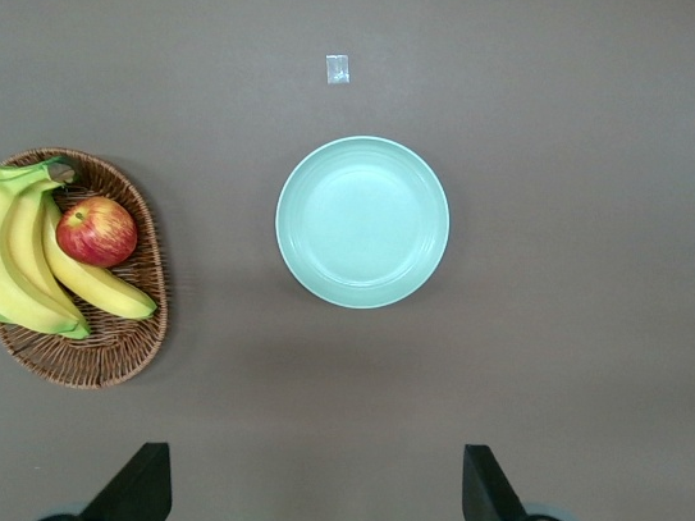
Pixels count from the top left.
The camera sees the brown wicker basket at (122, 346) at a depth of 60.3 cm.
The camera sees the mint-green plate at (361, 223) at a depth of 58.5 cm.
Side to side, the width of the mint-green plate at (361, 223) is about 19.8 cm.
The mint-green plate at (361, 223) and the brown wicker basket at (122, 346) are 32.7 cm apart.
